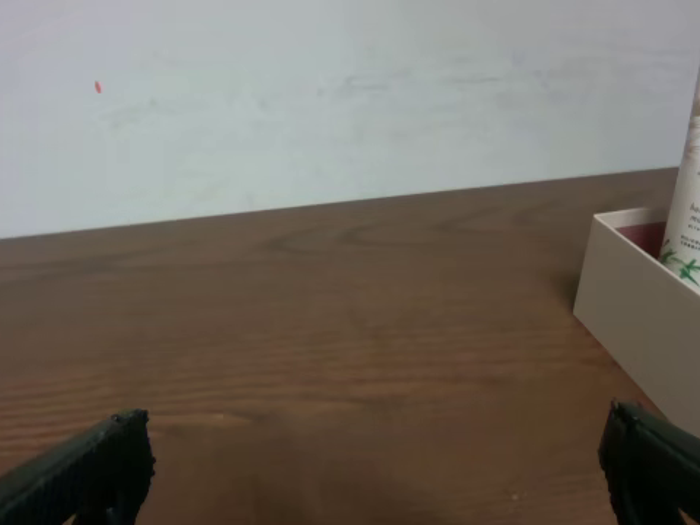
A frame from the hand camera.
<question>If you measured straight from the spot at pixel column 455, row 388 to the spot at pixel column 323, row 400 with a ruler, what would you get?
A) 4.6 centimetres B) 2.3 centimetres C) 9.3 centimetres</question>
<answer>C) 9.3 centimetres</answer>
<question>If you measured straight from the spot at pixel column 22, row 69 to the spot at pixel column 483, row 344 with a ruler, what would you get?
A) 163.6 centimetres B) 78.1 centimetres C) 113.0 centimetres D) 53.9 centimetres</question>
<answer>D) 53.9 centimetres</answer>
<question>If you measured straight from the spot at pixel column 473, row 411 to the spot at pixel column 576, row 371 with a ruler, what would you get?
A) 8.8 centimetres B) 4.2 centimetres C) 2.1 centimetres D) 18.1 centimetres</question>
<answer>A) 8.8 centimetres</answer>
<question>What depth does the camera see the spot at pixel column 455, row 321 at?
A) 27.2 centimetres B) 18.8 centimetres C) 57.3 centimetres D) 39.5 centimetres</question>
<answer>D) 39.5 centimetres</answer>
<question>The spot at pixel column 483, row 344 — depth?
A) 63.6 centimetres B) 12.2 centimetres C) 36.7 centimetres D) 21.2 centimetres</question>
<answer>C) 36.7 centimetres</answer>
<question>Would you say the spot at pixel column 576, row 371 sits under 20 centimetres away from the camera?
A) Yes B) No</question>
<answer>B) No</answer>
<question>How much extra depth does the spot at pixel column 22, row 69 have over the spot at pixel column 323, row 400?
A) 17.5 centimetres B) 8.6 centimetres</question>
<answer>A) 17.5 centimetres</answer>
<question>What's the depth to the spot at pixel column 455, row 388?
A) 60.2 centimetres B) 33.0 centimetres C) 109.8 centimetres D) 200.4 centimetres</question>
<answer>B) 33.0 centimetres</answer>
